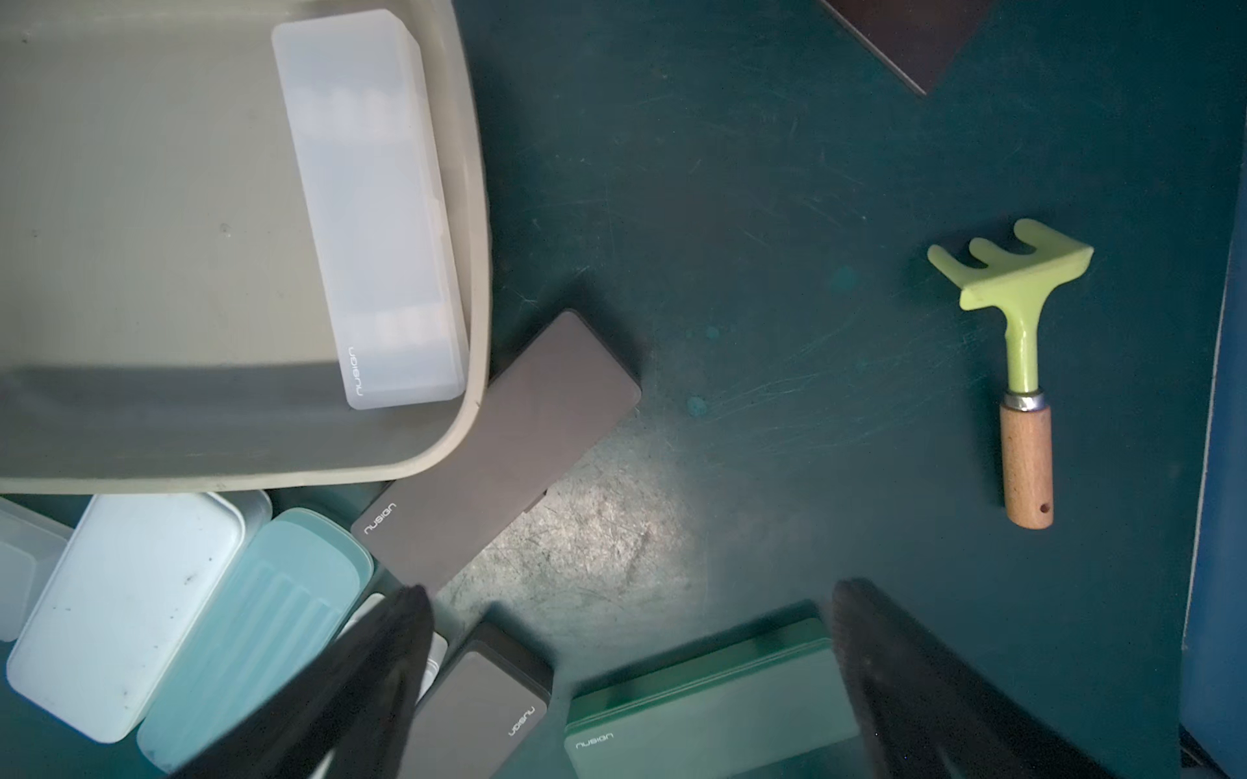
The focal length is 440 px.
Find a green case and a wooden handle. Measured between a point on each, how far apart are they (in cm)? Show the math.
Green case: at (751, 704), depth ≈ 30.1 cm
Wooden handle: at (1023, 426), depth ≈ 26.5 cm
Offset across the image ≈ 24.0 cm
Depth offset = 30.1 - 26.5 = 3.6 cm
Total distance = √(offset across the image² + depth offset²) = √(24.0² + 3.6²) = 24.3 cm
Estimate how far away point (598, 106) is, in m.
0.257
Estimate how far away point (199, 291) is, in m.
0.265
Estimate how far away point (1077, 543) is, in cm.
30.4
